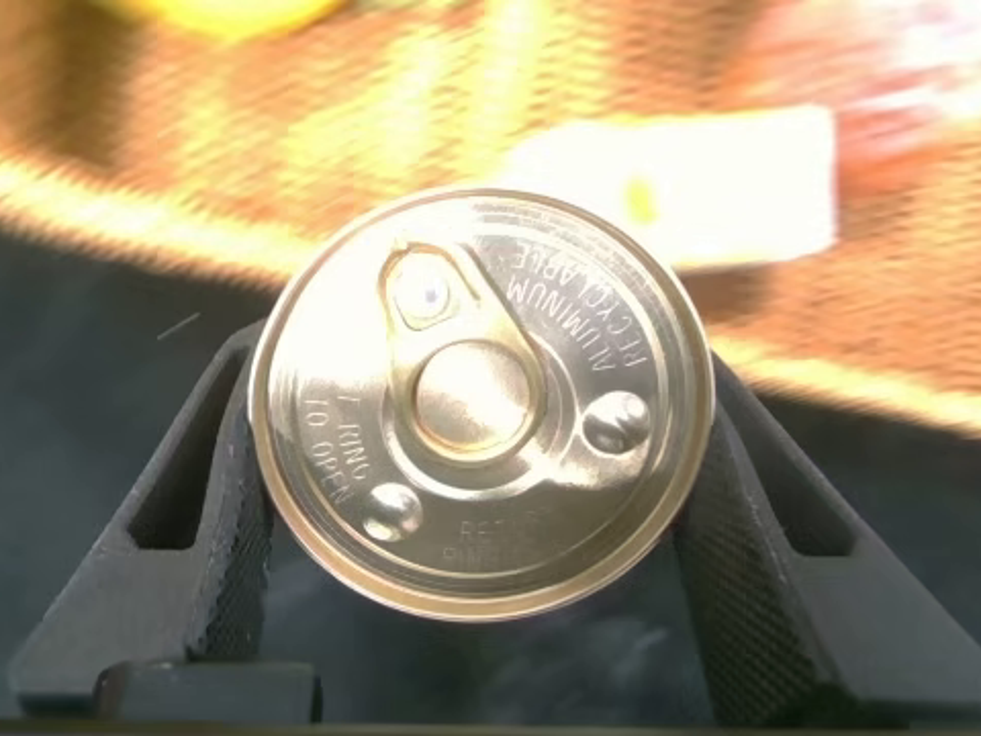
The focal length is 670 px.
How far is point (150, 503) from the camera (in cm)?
9.3
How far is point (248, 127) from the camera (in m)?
0.205
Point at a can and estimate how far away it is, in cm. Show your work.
Pixel: (481, 387)
Edge pixels: (250, 404), (712, 404)
Span in the image = 712 - 250 = 462 px
Actual span ≈ 7.0 cm
Depth = focal length * actual span / span in the image = 670 * 7.0 / 462 = 10.2 cm
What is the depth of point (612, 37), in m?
0.218
